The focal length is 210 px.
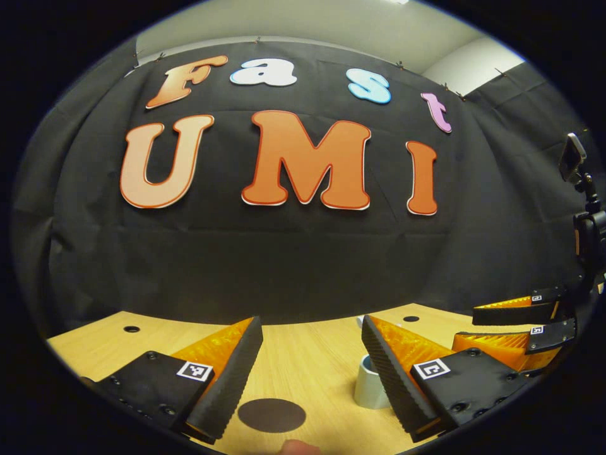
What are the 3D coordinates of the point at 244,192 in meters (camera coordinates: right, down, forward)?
(-0.159, -0.109, 0.529)

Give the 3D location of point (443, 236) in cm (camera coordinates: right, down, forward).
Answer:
(60.8, 4.0, 72.6)

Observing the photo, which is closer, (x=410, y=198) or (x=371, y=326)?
(x=371, y=326)

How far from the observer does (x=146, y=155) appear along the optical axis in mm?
455

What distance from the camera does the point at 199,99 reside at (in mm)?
491

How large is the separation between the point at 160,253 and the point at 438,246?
1027 millimetres

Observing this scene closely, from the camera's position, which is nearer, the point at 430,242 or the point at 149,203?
the point at 149,203

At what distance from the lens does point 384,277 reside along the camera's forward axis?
66.0cm

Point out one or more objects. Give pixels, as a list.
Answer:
- coaster [271, 414]
- cup [370, 385]
- counter [94, 338]

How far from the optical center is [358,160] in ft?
2.017

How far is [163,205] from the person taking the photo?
1.566 feet

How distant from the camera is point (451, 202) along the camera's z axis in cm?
73.1

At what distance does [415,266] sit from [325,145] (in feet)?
1.989

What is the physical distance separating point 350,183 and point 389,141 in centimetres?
27.4

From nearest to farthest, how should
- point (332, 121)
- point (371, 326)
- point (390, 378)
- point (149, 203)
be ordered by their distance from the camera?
point (390, 378) → point (371, 326) → point (149, 203) → point (332, 121)

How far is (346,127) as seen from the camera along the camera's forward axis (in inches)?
23.89

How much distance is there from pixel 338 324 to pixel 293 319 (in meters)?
0.153

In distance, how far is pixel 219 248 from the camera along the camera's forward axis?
1.740ft
